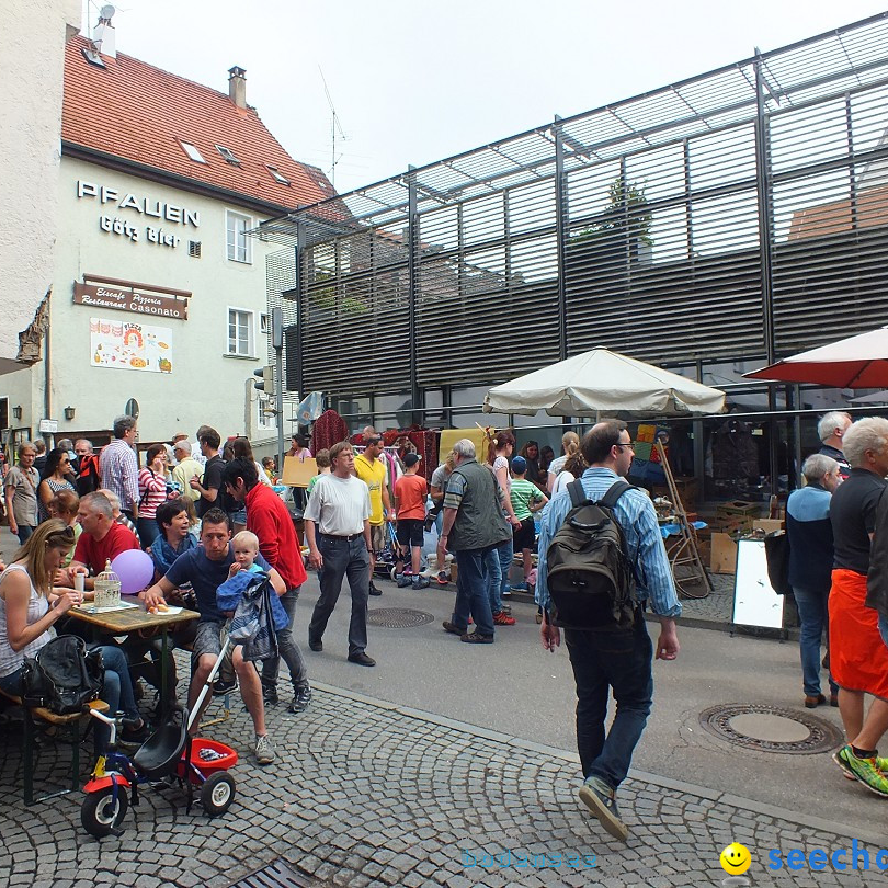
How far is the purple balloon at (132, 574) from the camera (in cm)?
547.3
